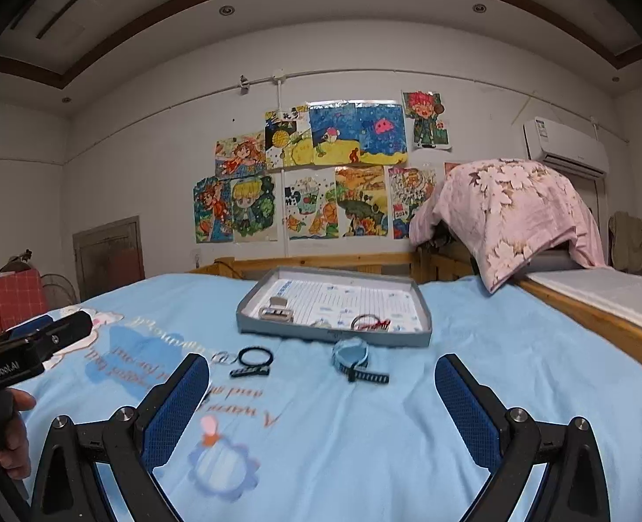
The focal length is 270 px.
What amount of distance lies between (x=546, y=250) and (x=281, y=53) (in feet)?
5.474

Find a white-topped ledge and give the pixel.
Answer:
(602, 291)

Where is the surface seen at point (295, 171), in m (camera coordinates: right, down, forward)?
(-0.133, -0.473, 1.371)

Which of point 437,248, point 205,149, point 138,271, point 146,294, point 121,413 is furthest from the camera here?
point 138,271

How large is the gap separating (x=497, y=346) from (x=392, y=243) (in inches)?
42.86

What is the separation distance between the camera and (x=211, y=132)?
4.552ft

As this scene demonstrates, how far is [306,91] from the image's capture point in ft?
4.296

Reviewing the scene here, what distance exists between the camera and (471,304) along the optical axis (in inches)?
19.70

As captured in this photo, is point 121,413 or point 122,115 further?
point 122,115

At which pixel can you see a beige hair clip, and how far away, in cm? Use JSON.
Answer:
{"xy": [277, 311], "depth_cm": 48.1}

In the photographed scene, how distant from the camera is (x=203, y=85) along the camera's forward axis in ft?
4.433

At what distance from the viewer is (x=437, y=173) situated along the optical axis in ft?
4.260

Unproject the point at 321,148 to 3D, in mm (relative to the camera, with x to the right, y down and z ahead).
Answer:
(1, -597, 1343)

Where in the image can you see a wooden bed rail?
(317,262)

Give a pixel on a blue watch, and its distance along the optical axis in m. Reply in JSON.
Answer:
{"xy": [352, 356], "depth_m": 0.384}

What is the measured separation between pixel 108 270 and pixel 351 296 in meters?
1.950

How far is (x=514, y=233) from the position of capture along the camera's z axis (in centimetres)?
51.9

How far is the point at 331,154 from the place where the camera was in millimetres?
1342

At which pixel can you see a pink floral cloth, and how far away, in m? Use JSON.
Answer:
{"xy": [515, 203], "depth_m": 0.542}

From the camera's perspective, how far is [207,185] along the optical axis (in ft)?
4.680

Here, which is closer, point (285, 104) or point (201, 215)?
point (285, 104)

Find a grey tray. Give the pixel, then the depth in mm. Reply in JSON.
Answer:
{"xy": [331, 335], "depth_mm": 437}

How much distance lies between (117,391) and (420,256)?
1308mm
